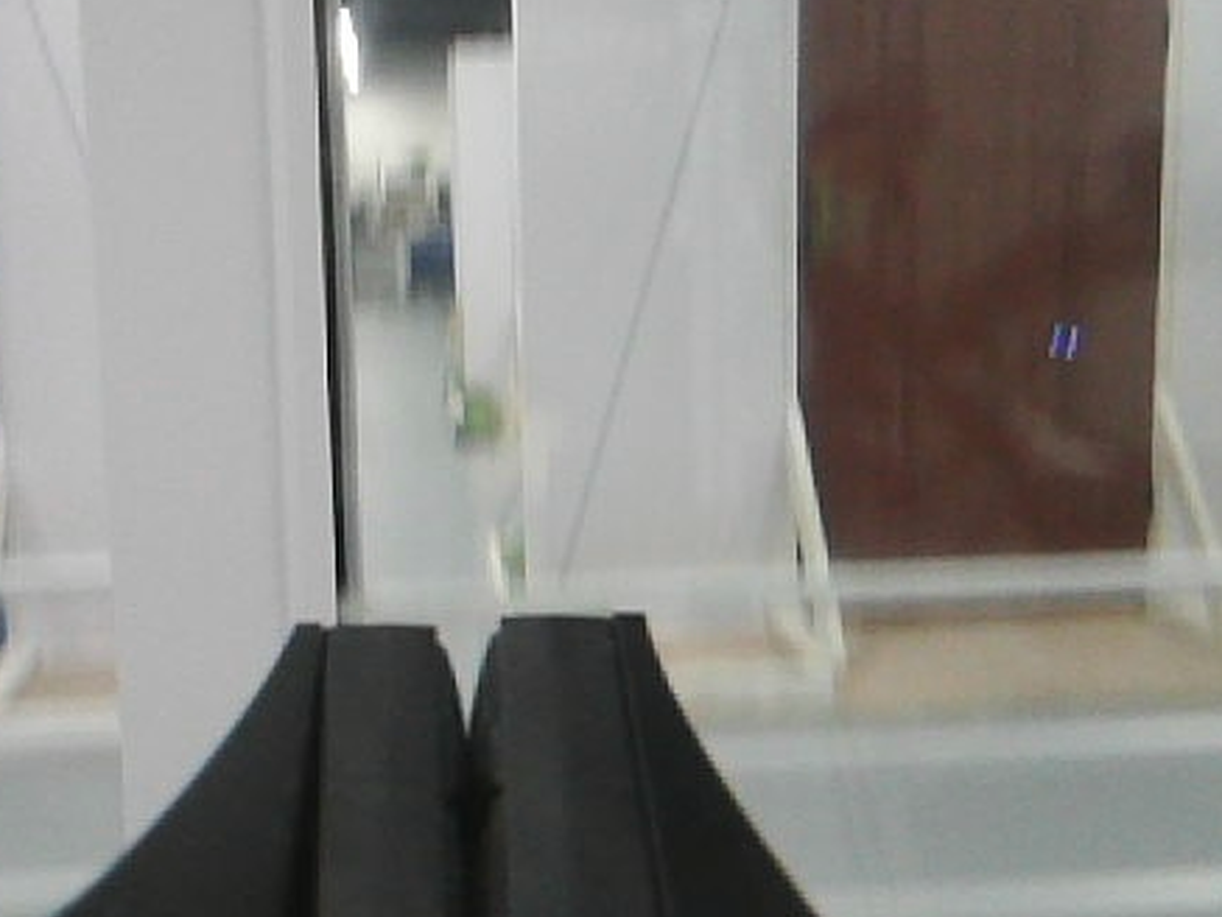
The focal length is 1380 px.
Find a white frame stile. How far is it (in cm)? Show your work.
Position in the image: (202, 258)
Edge pixels: (100, 294), (326, 282)
Span in pixels = sqrt((326 - 100)**2 + (294 - 282)**2) = 226 px
Physical span ~ 7.6 cm
Distance from the camera = focal length * physical span / span in pixels = 1380 * 7.6 / 226 = 46.4 cm
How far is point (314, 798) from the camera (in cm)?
9.0
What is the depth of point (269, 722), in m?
0.101
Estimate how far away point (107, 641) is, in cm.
51.6
